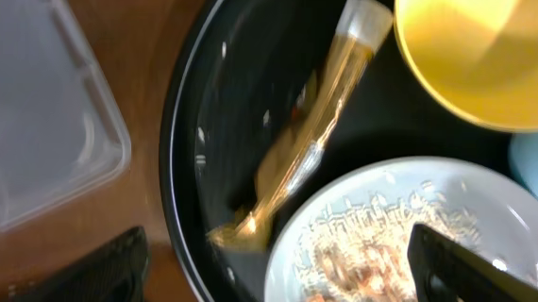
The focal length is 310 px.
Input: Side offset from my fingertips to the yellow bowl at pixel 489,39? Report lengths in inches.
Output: Right by 4.7 inches.
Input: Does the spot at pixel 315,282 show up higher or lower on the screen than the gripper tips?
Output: Lower.
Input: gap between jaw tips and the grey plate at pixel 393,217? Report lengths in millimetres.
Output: 123 millimetres.
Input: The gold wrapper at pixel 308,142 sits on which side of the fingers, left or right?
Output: Right.
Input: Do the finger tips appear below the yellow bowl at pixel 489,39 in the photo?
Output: Yes.
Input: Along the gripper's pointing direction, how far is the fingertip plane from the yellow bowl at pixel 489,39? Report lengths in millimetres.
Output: 108 millimetres.
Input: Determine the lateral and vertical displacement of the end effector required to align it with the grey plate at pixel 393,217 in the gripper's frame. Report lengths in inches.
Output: Right by 2.8 inches / down by 2.4 inches.
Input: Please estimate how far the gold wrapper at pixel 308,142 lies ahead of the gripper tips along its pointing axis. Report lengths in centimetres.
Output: 7.3 centimetres.
